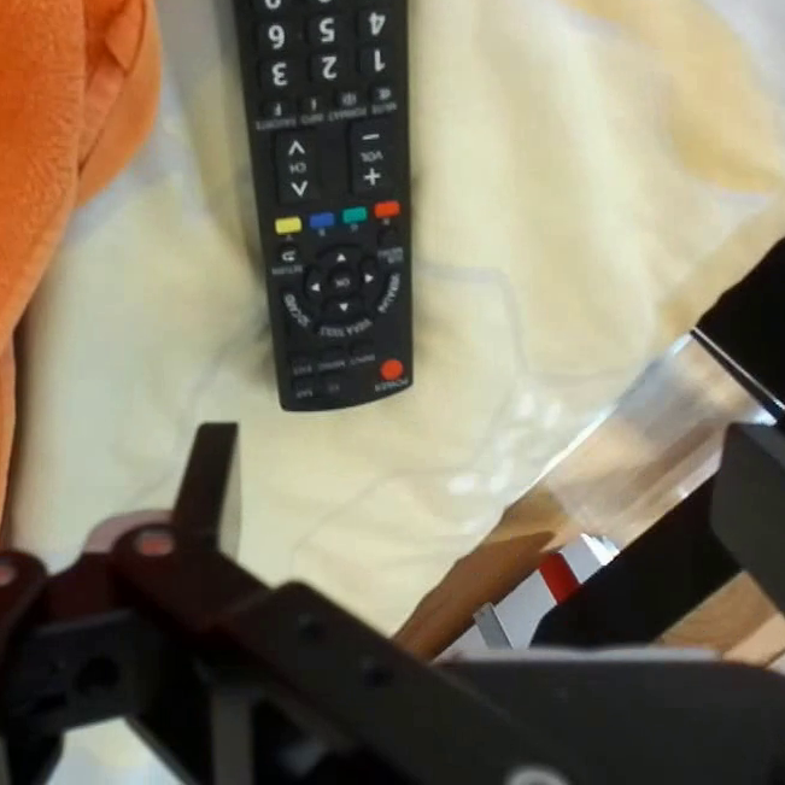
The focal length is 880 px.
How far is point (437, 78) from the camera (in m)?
0.282
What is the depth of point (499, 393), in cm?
36.0
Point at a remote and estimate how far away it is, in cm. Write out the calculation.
Pixel: (331, 182)
Edge pixels: (252, 164), (409, 162)
Size in the image = sqrt((409 - 252)**2 + (164 - 162)**2) = 157 px
Real size ~ 5.1 cm
Distance from the camera = focal length * real size / size in the image = 880 * 5.1 / 157 = 28.6 cm
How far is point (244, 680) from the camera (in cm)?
9.1
